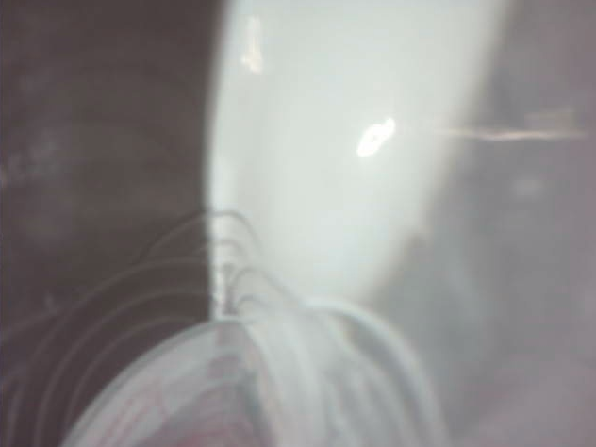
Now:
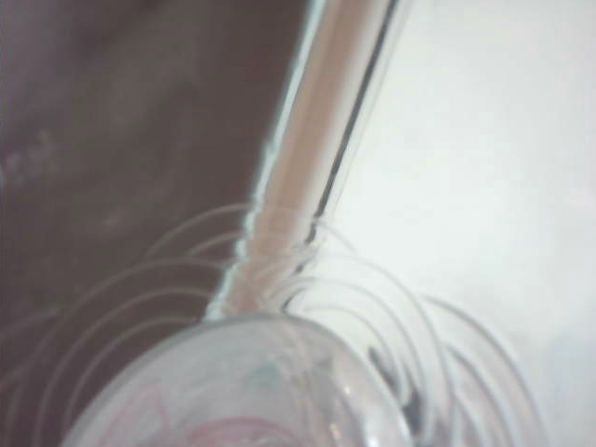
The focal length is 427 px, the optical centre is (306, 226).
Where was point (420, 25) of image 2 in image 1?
out of view
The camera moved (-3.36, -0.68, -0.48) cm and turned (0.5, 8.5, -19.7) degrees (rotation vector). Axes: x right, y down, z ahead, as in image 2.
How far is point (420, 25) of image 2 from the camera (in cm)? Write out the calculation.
In image 1: out of view, so can't triangulate
Depth ≈ 28.9 cm
